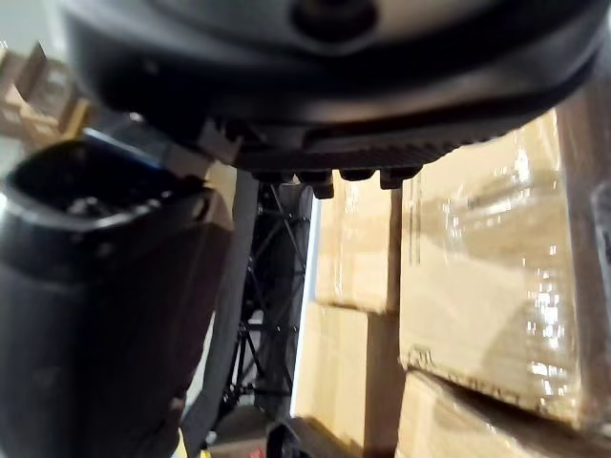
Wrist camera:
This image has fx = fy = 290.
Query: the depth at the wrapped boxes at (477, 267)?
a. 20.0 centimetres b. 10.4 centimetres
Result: a
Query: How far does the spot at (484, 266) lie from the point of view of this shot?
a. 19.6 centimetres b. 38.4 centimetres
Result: a
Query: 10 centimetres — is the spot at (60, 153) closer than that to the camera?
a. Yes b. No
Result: a
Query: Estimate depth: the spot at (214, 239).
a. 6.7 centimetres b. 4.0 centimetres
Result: a
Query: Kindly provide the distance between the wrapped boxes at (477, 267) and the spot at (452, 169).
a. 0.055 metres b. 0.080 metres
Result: b
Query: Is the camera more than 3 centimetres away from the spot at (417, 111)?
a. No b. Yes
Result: b
